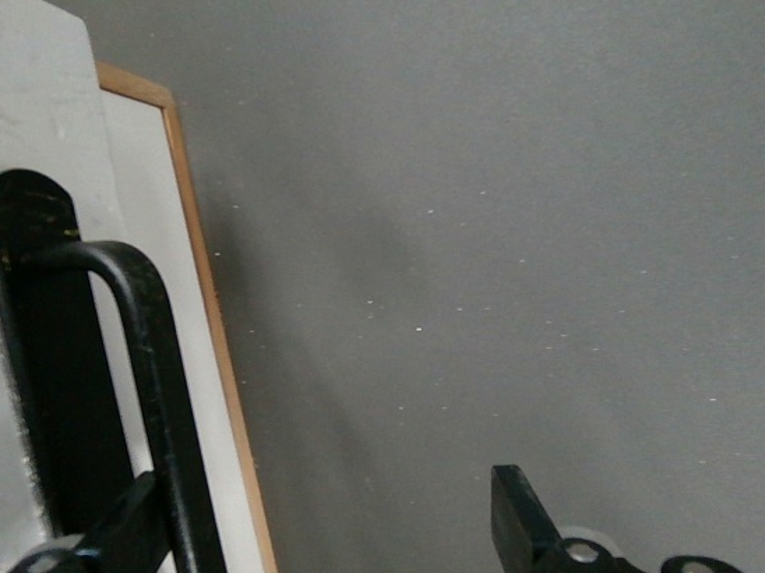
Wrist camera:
In the photo, the black bar handle at column 158, row 418 is found to the left of the gripper.
Seen from the wrist camera, the black bar handle at column 158, row 418 sits off the gripper axis vertically, at 0.037m up.
